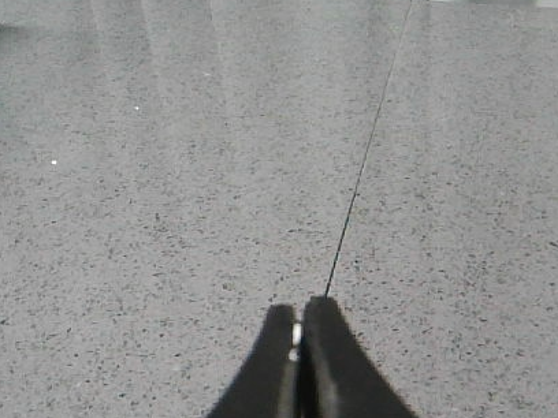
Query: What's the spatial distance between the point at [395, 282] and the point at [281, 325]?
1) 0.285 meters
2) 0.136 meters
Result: 1
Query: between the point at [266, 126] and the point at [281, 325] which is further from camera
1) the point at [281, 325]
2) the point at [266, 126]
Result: 2
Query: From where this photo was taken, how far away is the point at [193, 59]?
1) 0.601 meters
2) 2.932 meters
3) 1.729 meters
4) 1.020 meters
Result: 1
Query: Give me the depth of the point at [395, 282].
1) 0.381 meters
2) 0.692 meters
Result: 1
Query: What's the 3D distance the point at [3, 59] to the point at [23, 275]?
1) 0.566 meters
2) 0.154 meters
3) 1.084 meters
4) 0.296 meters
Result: 4
